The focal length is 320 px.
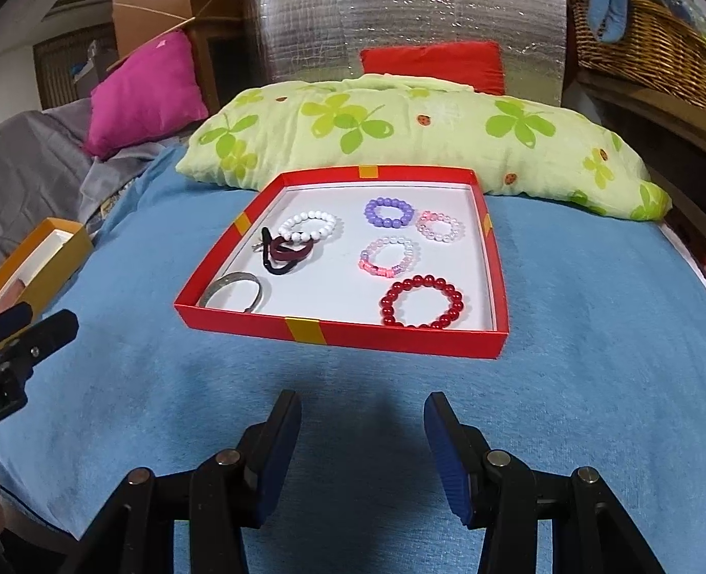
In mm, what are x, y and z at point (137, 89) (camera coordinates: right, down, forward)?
(-582, -553, 579)

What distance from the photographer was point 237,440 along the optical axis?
177 mm

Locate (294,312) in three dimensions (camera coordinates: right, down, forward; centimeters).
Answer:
(-4.8, 2.1, 25.6)

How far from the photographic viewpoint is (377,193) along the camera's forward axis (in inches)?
15.22

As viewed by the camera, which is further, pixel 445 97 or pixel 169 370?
pixel 445 97

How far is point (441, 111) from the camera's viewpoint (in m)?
0.381

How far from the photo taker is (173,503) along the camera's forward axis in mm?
59

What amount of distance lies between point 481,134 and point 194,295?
39.1 cm

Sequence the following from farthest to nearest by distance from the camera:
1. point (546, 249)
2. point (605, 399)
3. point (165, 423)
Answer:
1. point (546, 249)
2. point (165, 423)
3. point (605, 399)

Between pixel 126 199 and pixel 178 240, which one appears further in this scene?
pixel 126 199

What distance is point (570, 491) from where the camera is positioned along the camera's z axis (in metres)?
0.057

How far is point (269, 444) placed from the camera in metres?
0.082

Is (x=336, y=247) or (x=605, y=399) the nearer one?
(x=605, y=399)

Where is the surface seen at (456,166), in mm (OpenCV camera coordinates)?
(134, -160, 377)

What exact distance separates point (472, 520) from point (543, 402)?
148mm

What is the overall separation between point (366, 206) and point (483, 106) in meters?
0.236

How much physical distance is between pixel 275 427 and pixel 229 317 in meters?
0.159

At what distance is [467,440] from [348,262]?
22.4 cm

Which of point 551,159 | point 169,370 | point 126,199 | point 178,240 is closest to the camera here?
point 169,370

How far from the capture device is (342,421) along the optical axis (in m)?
0.182

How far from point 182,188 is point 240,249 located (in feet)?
1.090

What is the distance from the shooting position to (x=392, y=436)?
6.75 inches

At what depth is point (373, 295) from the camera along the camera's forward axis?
0.846ft
